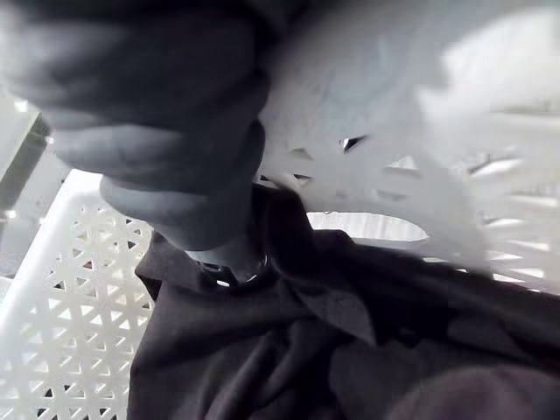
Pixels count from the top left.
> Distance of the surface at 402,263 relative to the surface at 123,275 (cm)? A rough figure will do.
Straight line: 16 centimetres.
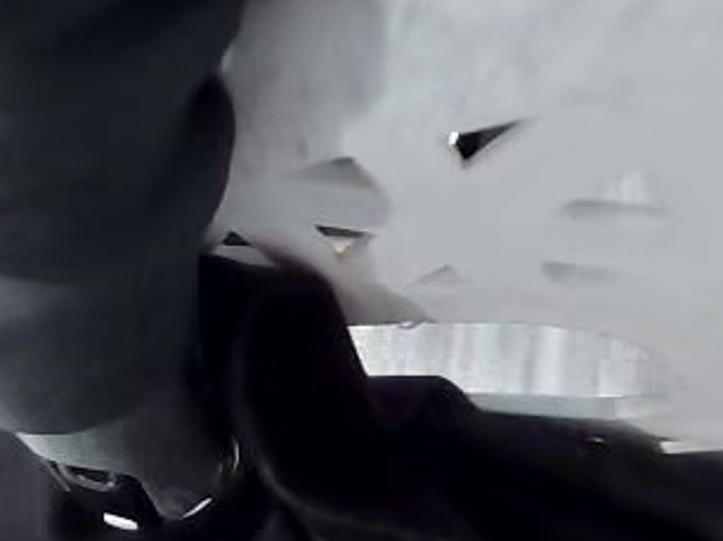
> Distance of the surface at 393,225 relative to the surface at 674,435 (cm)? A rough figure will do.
Straight line: 4 centimetres.
